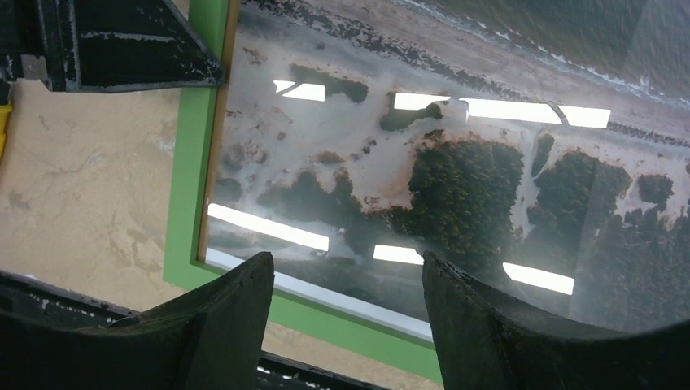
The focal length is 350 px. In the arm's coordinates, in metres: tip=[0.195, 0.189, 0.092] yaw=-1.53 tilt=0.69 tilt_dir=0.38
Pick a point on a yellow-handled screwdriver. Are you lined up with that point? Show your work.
Yellow-handled screwdriver: at (6, 111)
Spot straight below the gripper: (377, 225)
Gap right in the image ~ -0.286 m
Gap up in the image ~ 0.072 m
Image right, in the arm's axes = (cos(yaw), sin(yaw)) = (cos(-1.53), sin(-1.53)) = (0.041, -0.999)
Image up, in the arm's axes = (-sin(yaw), cos(yaw)) = (0.999, 0.041)
Move = gap right * image right + gap up * image up = -0.286 * (0.041, -0.999) + 0.072 * (0.999, 0.041) = (0.060, 0.289) m
New position = tip + move = (0.195, 0.189) + (0.060, 0.289) = (0.255, 0.478) m
Distance to move = sqrt(0.060**2 + 0.289**2) = 0.295 m
Lined up (within 0.02 m)? 0.295 >= 0.02, so no
